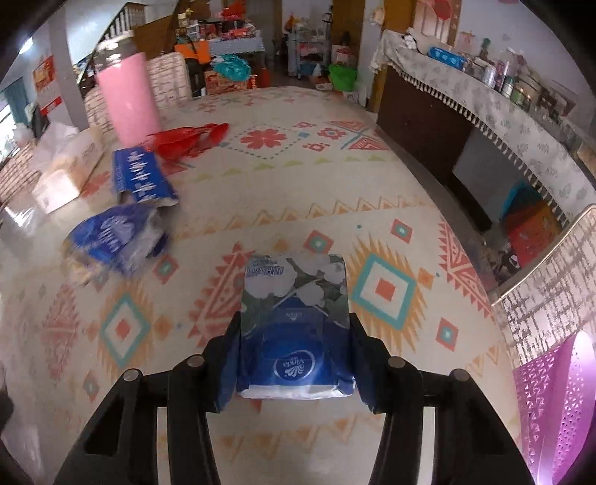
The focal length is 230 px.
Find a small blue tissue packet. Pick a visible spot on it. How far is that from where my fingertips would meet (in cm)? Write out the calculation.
Where the fingertips would meet: pixel (296, 320), depth ≈ 12.9 cm
Small blue tissue packet: pixel (294, 325), depth ≈ 9.9 cm
Ahead = object depth - fingertip depth = 9.9 - 12.9 = -3.0 cm
Right of the fingertips ≈ -0.1 cm
Down from the fingertips ≈ -0.6 cm
Distance = √(ahead² + right² + down²) = √((-3.0)² + (-0.1)² + (-0.6)²) = 3.1 cm
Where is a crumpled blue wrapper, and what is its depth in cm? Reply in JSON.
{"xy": [116, 239], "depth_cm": 12.8}
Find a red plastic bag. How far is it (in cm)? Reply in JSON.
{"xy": [186, 140], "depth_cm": 22.4}
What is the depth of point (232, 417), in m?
0.101
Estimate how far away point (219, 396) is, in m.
0.064
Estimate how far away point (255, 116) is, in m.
0.285
